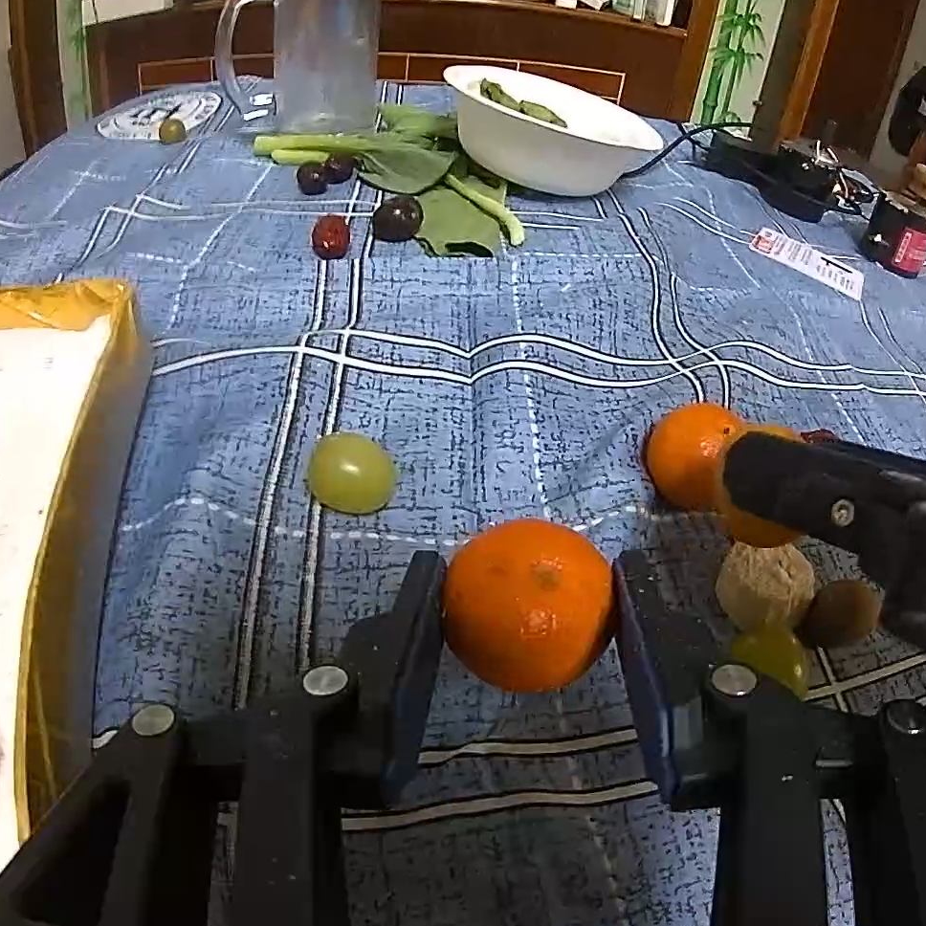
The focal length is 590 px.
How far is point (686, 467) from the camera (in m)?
0.18
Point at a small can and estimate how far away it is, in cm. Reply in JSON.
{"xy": [902, 236], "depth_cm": 38.0}
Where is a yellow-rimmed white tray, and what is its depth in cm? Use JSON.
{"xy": [75, 459], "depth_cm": 11.8}
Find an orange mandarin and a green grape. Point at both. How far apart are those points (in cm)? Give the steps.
Orange mandarin: at (529, 605), depth ~ 10.2 cm
Green grape: at (352, 474), depth ~ 16.2 cm
Offset across the image ~ 5.3 cm
Depth offset = 16.2 - 10.2 = 6.0 cm
Total distance = sqrt(offset across the image**2 + depth offset**2) = sqrt(5.3**2 + 6.0**2) = 8.0 cm
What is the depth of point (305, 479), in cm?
17.2
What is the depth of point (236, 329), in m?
0.22
